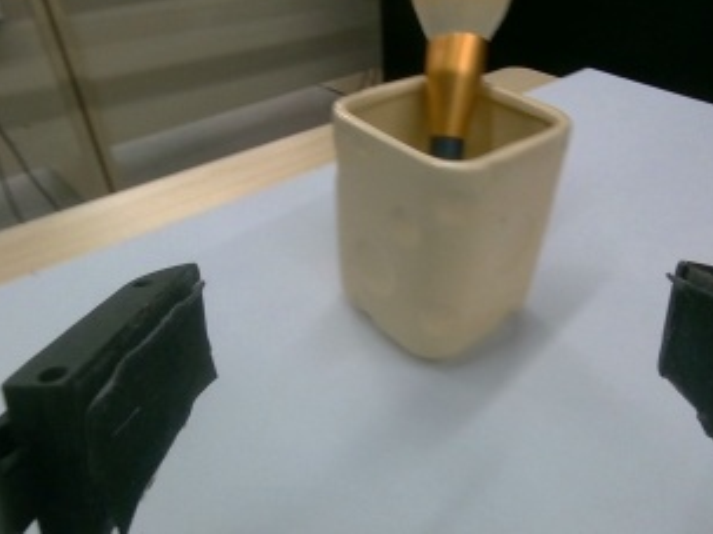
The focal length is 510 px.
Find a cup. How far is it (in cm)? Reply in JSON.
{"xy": [441, 222], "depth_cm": 19.2}
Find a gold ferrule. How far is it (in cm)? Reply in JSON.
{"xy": [460, 48], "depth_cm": 22.7}
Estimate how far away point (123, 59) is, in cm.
124.2
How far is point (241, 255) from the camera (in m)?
0.309
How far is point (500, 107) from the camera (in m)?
0.236
